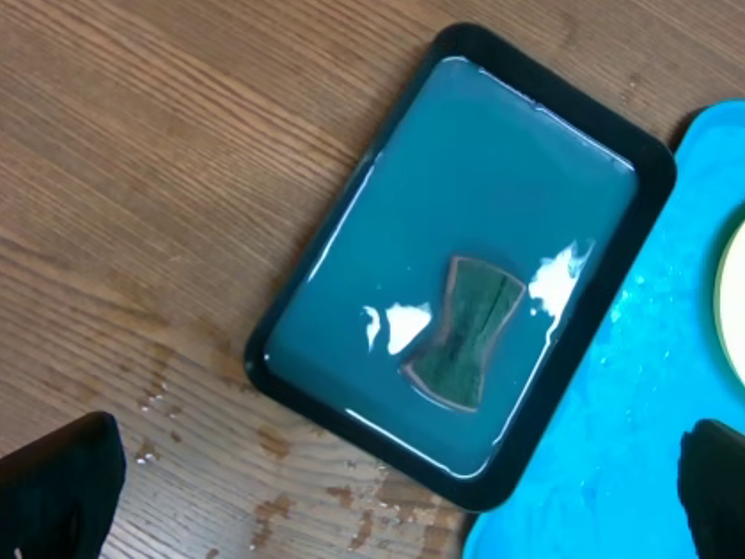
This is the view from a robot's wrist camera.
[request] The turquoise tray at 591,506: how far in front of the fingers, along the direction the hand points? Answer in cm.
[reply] Approx. 20.2 centimeters.
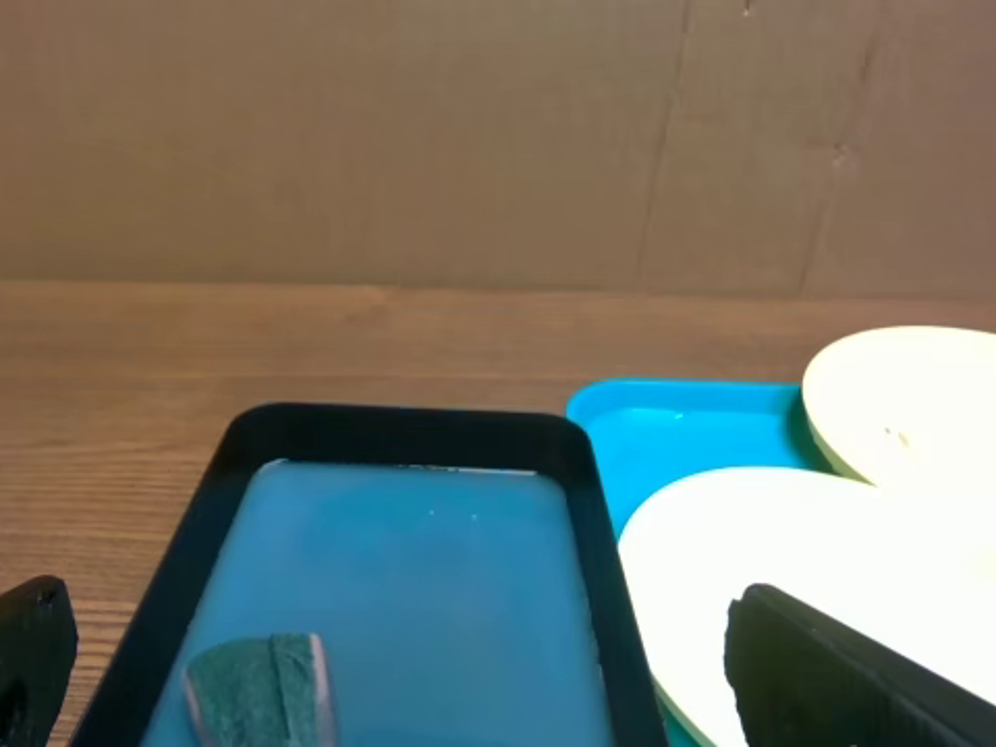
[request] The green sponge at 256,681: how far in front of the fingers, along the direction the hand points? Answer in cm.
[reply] Approx. 9.3 centimeters.
